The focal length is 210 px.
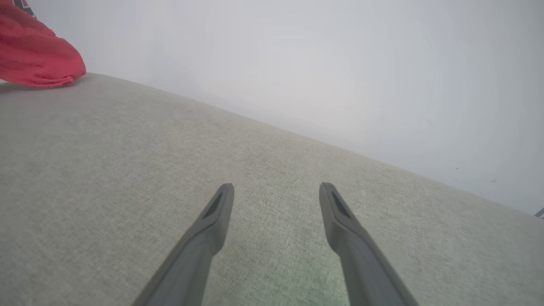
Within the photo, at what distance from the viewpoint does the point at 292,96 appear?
1.447ft

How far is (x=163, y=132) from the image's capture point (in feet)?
0.833

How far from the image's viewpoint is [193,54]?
0.490m

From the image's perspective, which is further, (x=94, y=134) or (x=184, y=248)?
(x=94, y=134)

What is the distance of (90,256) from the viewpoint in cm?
13.0

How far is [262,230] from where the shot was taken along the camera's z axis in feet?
0.529

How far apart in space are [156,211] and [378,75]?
1.239 feet

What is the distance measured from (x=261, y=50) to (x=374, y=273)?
1.423 feet

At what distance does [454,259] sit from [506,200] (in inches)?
13.56

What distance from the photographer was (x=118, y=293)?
0.116m

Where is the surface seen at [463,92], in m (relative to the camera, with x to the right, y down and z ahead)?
(0.299, -0.094, 0.319)

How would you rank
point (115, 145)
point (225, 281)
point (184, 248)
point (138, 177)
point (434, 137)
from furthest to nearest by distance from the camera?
point (434, 137) > point (115, 145) > point (138, 177) > point (225, 281) > point (184, 248)

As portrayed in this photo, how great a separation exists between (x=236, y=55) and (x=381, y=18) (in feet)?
0.908

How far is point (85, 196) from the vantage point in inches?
6.47

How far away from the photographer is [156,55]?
0.536m

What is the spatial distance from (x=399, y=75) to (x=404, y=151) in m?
0.144

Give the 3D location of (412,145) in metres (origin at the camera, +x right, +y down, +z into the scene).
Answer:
(0.263, -0.013, 0.391)

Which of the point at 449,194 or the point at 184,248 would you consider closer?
the point at 184,248

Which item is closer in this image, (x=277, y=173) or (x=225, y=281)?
(x=225, y=281)

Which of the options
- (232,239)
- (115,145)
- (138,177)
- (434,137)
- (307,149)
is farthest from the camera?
(434,137)

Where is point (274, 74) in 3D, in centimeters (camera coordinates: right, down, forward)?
(0.6, -16.0, 43.2)

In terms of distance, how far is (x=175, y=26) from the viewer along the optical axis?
0.470 metres

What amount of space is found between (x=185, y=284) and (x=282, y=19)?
1.369ft
